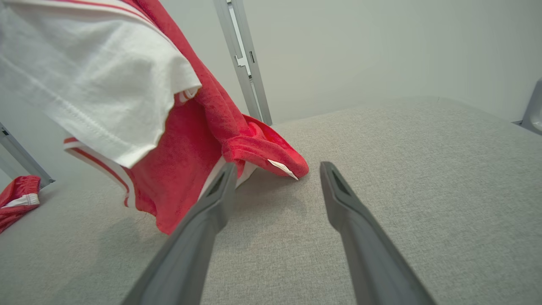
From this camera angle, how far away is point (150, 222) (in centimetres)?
28.4

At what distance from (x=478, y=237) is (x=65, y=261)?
18.51 inches

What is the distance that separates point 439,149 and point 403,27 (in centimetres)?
54.4

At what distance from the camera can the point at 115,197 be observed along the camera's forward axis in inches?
14.27

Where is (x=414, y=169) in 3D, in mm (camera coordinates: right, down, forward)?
(178, 22, 257)

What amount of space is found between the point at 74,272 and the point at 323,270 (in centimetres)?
30.0

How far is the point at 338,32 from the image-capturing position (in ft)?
2.084

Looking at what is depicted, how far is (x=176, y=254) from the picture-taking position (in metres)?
0.062

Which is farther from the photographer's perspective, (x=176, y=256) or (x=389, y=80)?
(x=389, y=80)

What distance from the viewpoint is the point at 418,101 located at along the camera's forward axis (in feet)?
1.394

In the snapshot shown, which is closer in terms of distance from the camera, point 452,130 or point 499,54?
point 452,130

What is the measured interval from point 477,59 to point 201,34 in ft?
2.984

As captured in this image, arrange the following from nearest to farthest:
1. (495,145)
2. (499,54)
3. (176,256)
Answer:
1. (176,256)
2. (495,145)
3. (499,54)

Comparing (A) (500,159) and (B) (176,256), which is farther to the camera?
(A) (500,159)

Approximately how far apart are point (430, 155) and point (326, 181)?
255mm

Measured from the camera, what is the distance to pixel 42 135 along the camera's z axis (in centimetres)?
78.2

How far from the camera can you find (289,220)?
0.778 feet

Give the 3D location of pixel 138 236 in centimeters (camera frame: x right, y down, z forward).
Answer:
(-17.4, 11.1, 26.9)

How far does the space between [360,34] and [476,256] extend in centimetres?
66.3

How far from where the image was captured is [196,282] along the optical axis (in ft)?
0.205

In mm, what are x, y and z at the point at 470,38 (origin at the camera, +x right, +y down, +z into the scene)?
(636, -363, 636)

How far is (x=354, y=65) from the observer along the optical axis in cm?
68.5

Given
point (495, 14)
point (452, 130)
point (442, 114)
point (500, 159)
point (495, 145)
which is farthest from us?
point (495, 14)
